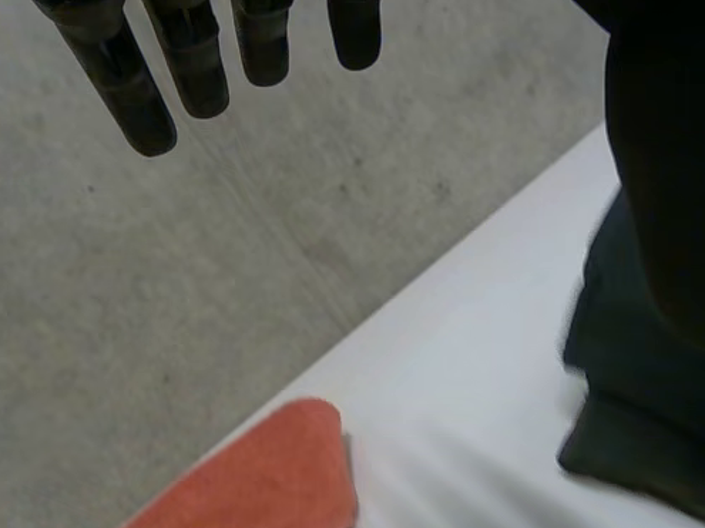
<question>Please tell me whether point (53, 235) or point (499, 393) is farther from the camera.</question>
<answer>point (53, 235)</answer>
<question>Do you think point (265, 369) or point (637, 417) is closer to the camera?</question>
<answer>point (637, 417)</answer>
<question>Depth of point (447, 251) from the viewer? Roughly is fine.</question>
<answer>76 cm</answer>
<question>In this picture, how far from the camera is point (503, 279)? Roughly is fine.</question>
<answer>55 cm</answer>
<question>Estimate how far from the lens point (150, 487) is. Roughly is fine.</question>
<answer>65 cm</answer>
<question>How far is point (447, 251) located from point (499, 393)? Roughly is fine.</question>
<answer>39 cm</answer>
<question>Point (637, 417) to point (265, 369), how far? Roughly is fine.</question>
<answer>49 cm</answer>
